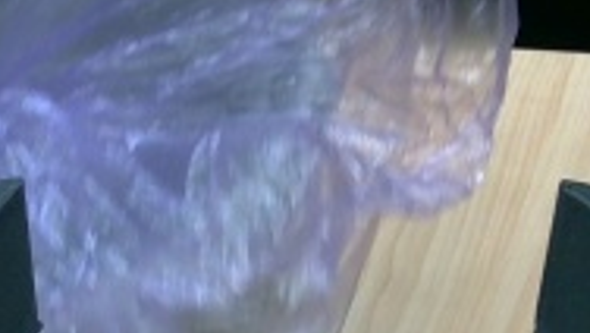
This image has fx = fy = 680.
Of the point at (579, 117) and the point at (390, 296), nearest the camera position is the point at (390, 296).
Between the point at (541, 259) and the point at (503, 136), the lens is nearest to the point at (541, 259).
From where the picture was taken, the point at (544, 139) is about 47.9 centimetres away.
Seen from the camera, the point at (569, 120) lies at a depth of 49.2 centimetres.
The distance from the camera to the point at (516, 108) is 51.4 centimetres.
